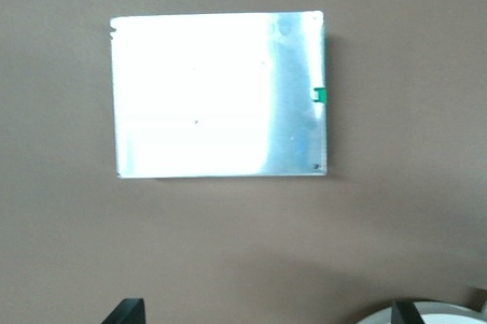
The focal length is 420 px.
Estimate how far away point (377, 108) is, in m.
0.289
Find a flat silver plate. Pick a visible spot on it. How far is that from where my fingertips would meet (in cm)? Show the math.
Where the fingertips would meet: pixel (268, 322), depth ≈ 16.4 cm
Flat silver plate: pixel (216, 96), depth ≈ 25.3 cm
Forward = object depth - fingertip depth = 25.3 - 16.4 = 8.9 cm
Right of the fingertips ≈ -3.7 cm
Down from the fingertips ≈ -10.4 cm
Distance = sqrt(forward^2 + right^2 + down^2) = sqrt(8.9^2 + (-3.7)^2 + (-10.4)^2) = 14.2 cm
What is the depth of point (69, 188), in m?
0.302
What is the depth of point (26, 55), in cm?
29.6
